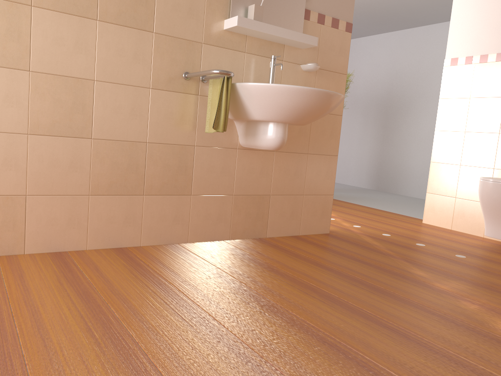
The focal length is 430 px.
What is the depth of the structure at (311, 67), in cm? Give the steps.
Opposite edges: (301, 68), (319, 66)
Physical span ≈ 11.0 cm
Span in the image = √((319 - 301)² + (68 - 66)²) = 18 px
Depth = focal length · physical span / span in the image = 430 · 11.0 / 18 = 262.8 cm
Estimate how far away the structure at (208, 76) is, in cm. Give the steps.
Opposite edges: (183, 78), (233, 74)
Physical span ≈ 24.7 cm
Span in the image = √((233 - 183)² + (78 - 74)²) = 50 px
Depth = focal length · physical span / span in the image = 430 · 24.7 / 50 = 212.4 cm
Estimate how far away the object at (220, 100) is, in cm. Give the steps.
Opposite edges: (220, 77), (216, 131)
Physical span ≈ 27.5 cm
Span in the image = √((220 - 216)² + (131 - 77)²) = 54 px
Depth = focal length · physical span / span in the image = 430 · 27.5 / 54 = 219.0 cm
